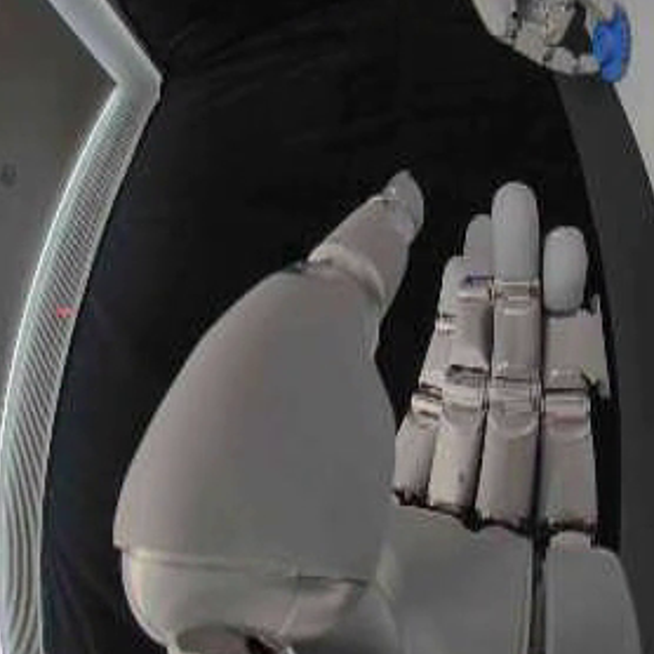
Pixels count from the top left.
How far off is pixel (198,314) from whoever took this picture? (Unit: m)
Estimated at 0.879 m.

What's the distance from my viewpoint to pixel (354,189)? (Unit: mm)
It's about 779 mm away.

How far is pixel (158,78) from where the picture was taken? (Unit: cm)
That's 155.9 cm.

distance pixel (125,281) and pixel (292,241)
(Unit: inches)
~29.4 in

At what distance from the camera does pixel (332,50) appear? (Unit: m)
Roughly 1.011 m from the viewpoint.

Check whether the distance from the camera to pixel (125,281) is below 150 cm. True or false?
True.

